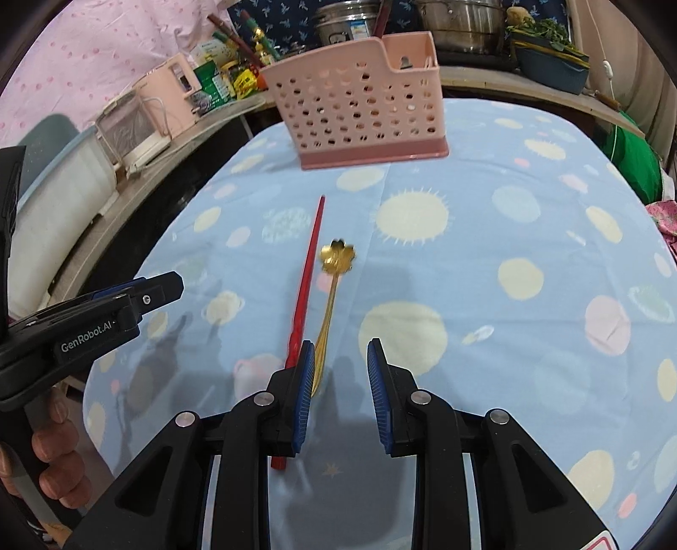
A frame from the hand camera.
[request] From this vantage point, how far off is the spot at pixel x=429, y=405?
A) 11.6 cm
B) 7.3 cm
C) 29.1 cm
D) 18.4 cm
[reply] B
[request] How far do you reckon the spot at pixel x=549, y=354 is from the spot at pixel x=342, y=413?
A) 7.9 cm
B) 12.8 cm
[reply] B
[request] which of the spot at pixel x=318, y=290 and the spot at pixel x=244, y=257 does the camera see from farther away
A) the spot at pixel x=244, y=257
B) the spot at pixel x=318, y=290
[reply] A
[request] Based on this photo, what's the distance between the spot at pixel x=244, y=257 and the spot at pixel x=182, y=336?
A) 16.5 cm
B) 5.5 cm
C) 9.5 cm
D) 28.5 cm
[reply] C
